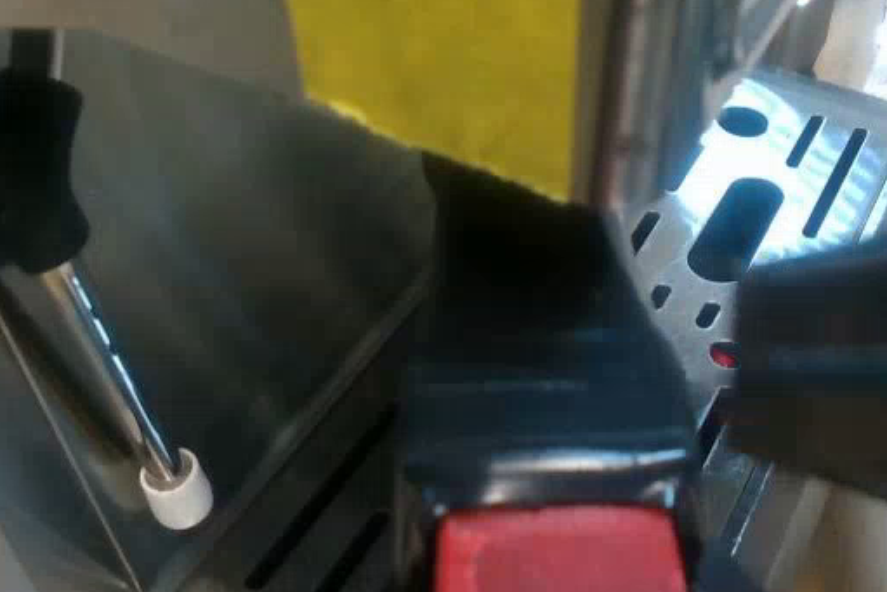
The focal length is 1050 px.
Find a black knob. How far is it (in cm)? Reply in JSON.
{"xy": [6, 169], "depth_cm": 14.6}
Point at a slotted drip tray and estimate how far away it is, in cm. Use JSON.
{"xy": [804, 169], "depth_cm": 36.5}
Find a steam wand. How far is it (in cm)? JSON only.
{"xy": [110, 377], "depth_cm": 19.7}
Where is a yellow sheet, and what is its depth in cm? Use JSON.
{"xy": [440, 30], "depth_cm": 7.8}
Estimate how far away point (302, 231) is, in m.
0.249
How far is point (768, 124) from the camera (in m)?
0.383
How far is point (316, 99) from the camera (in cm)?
8.9
